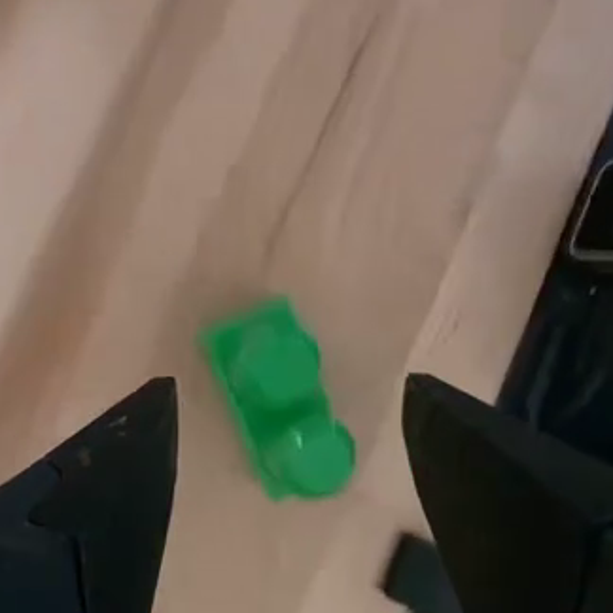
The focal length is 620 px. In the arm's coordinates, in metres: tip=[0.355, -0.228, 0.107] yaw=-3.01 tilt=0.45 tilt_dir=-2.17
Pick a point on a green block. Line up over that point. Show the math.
Green block: pixel (262, 350)
Spot straight below the gripper: (166, 348)
Gap right in the image ≈ 0.022 m
Gap up in the image ≈ 0.002 m
Image right, in the arm's axes = (cos(yaw), sin(yaw)) = (cos(-3.01), sin(-3.01)) = (-0.991, -0.131)
Image up, in the arm's axes = (-sin(yaw), cos(yaw)) = (0.131, -0.991)
Move = gap right × image right + gap up × image up = 0.022 × (-0.991, -0.131) + 0.002 × (0.131, -0.991) = (-0.022, -0.005) m
New position = tip + move = (0.355, -0.228) + (-0.022, -0.005) = (0.333, -0.233) m
Length of the move = √((-0.022)² + (-0.005)²) = 0.023 m
Lined up already (within 0.02 m)? 0.023 ≥ 0.02, so no
